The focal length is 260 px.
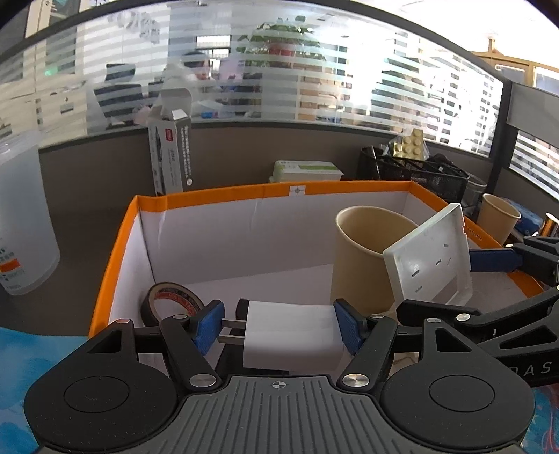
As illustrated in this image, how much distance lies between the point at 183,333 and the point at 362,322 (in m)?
0.071

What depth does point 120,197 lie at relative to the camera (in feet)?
1.179

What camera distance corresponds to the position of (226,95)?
323mm

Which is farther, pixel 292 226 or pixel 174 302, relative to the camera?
pixel 292 226

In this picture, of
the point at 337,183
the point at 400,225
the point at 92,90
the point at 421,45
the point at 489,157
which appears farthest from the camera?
the point at 489,157

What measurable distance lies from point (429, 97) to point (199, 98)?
390 millimetres

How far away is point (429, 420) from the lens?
40 millimetres

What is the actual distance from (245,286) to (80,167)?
33.6cm

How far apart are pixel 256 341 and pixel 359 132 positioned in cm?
37.0

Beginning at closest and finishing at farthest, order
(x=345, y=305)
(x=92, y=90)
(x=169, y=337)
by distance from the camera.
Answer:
(x=169, y=337) < (x=345, y=305) < (x=92, y=90)

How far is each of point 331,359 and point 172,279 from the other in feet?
0.565

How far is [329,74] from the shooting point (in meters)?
0.326

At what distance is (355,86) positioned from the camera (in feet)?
1.119

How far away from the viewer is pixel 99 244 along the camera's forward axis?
29.3 centimetres

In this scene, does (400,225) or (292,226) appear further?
(292,226)

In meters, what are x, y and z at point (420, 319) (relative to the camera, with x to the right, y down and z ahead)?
(0.077, 0.043, 0.124)

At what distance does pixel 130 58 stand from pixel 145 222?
0.271m

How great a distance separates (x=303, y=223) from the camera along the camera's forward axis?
0.241m

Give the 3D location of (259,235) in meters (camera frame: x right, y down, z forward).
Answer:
(-0.018, -0.005, 0.234)

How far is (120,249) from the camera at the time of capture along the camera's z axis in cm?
14.3

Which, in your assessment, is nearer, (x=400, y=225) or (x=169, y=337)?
(x=169, y=337)

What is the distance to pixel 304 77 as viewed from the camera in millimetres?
325

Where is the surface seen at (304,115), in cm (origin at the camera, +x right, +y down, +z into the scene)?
(3.7, -18.8, 35.9)
